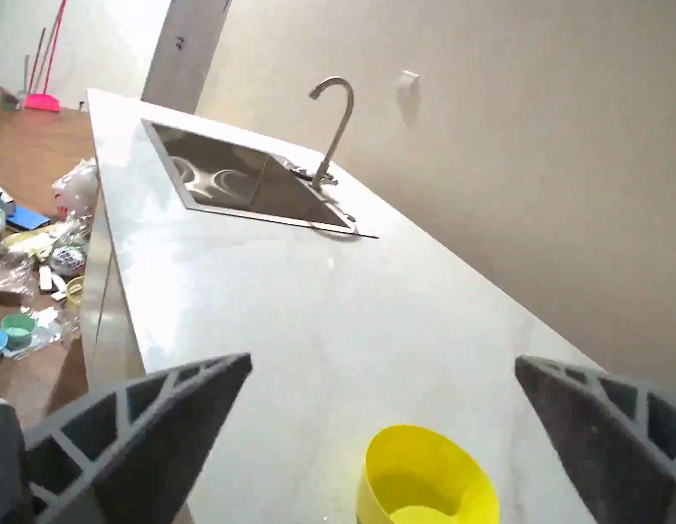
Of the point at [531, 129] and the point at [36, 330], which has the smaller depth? The point at [531, 129]
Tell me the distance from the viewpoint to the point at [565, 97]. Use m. Around 1.08 m
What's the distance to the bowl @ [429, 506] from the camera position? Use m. Around 0.34 m
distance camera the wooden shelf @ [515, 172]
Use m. No wooden shelf visible
